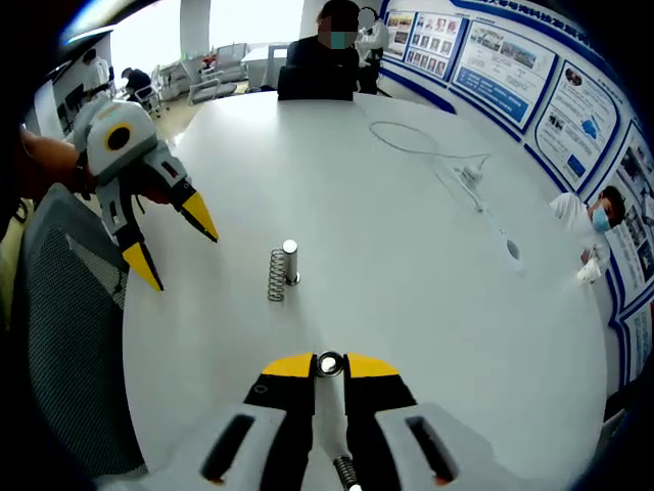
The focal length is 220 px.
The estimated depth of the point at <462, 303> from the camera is 223 mm.
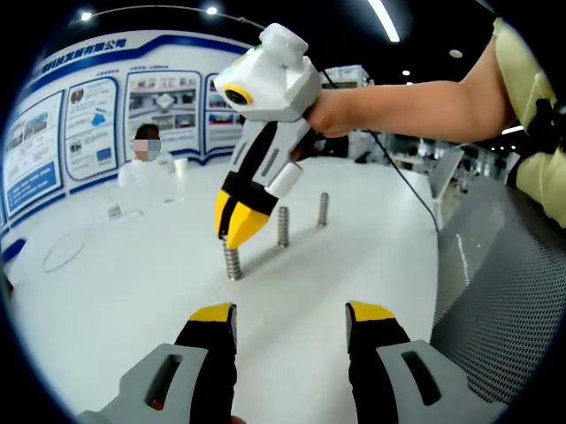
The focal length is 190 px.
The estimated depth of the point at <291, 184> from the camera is 156 mm.
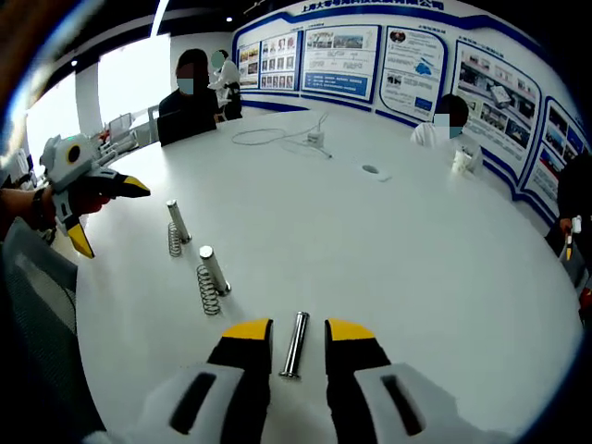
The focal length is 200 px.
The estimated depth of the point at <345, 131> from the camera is 656 mm.
